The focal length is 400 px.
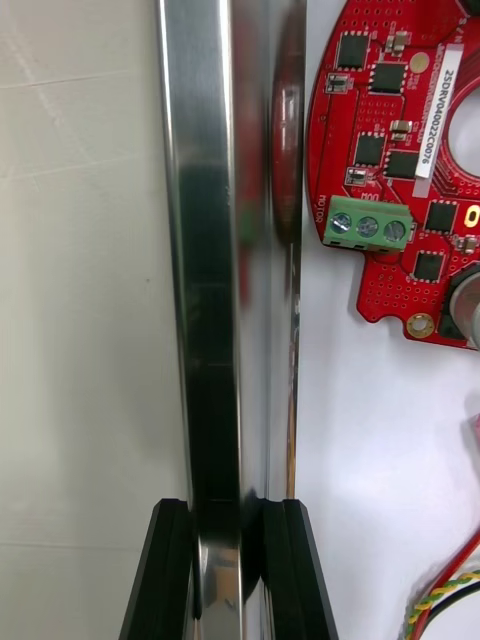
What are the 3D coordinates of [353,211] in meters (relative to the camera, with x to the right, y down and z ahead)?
(0.025, -0.022, 0.081)

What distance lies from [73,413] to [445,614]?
0.131 meters

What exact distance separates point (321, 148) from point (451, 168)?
0.026 metres

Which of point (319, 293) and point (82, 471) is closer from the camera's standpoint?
point (319, 293)

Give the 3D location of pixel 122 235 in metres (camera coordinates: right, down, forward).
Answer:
(-0.027, -0.021, 0.096)

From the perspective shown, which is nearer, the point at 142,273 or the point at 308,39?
the point at 308,39

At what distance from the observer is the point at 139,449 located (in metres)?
0.116

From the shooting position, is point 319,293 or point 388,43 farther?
point 319,293

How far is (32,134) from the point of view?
9.0cm

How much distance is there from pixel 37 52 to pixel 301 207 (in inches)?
2.64

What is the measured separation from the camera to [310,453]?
0.110 meters

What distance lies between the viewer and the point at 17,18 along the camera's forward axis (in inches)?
3.28

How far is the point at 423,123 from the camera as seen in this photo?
0.078m

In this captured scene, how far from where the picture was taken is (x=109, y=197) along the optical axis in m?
0.094

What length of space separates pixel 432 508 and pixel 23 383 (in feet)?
0.401

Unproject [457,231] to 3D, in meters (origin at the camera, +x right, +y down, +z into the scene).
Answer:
(0.046, -0.018, 0.080)

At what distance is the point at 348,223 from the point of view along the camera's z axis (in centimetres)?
8.1

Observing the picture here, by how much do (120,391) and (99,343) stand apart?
0.015 metres

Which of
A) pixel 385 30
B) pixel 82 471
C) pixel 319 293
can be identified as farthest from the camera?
pixel 82 471

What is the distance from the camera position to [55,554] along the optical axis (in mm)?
131

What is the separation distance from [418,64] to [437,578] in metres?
0.139

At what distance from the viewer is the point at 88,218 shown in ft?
0.314

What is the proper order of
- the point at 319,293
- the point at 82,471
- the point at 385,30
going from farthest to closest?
1. the point at 82,471
2. the point at 319,293
3. the point at 385,30
